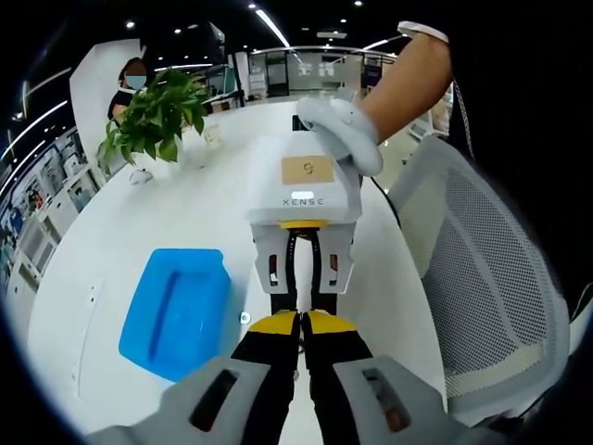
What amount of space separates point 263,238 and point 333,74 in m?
6.15

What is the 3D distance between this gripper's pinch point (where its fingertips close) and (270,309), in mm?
124

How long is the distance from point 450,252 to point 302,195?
0.28 meters

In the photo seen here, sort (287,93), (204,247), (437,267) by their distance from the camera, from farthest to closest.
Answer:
1. (287,93)
2. (204,247)
3. (437,267)

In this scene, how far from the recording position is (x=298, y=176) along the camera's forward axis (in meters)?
0.10

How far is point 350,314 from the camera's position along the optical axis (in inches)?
8.34

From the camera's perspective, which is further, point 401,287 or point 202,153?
point 202,153

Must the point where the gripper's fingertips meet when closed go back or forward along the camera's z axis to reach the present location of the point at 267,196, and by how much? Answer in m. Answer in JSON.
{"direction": "back", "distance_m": 0.020}

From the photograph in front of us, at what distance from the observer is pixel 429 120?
148.7 centimetres

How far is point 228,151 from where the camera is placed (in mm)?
605

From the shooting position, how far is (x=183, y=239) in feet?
1.04

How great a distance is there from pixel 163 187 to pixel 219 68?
573.2 centimetres

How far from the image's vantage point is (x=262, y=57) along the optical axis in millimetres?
4155

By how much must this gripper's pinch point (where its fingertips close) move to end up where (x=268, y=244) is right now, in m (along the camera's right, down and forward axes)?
(-0.029, -0.041, 0.041)

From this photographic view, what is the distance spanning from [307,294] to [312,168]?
18.5 cm

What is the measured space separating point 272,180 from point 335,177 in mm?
32

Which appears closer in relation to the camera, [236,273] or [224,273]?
[224,273]

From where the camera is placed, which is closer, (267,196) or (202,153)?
(267,196)

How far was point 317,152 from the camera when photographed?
0.319ft

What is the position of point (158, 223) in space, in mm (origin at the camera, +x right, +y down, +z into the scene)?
(-315, 3, 353)

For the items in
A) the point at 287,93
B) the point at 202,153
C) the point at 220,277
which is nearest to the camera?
the point at 220,277

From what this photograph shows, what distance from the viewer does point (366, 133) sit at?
0.310ft

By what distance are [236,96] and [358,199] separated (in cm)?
179.0

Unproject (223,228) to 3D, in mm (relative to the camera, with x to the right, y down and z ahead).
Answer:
(-137, 11, 333)

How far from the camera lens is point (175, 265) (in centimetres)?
24.5

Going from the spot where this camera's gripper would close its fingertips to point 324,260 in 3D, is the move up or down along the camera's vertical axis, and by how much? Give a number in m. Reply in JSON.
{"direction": "up", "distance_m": 0.027}

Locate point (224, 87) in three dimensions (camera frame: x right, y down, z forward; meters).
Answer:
(-0.615, -1.099, 1.229)
